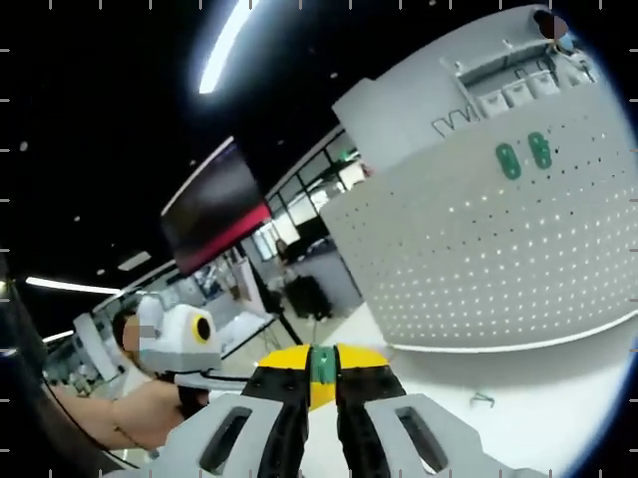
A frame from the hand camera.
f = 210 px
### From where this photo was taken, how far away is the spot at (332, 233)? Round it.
43 cm

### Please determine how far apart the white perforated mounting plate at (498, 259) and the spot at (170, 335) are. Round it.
39 cm

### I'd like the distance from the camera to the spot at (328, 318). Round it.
267 cm

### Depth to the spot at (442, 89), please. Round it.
173 cm

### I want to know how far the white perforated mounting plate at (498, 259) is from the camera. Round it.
22 cm

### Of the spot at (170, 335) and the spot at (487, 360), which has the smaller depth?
the spot at (170, 335)

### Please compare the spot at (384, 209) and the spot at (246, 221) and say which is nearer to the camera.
the spot at (384, 209)

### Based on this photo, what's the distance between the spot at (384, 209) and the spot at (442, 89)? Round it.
270 cm

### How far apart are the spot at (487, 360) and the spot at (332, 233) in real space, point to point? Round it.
40 cm

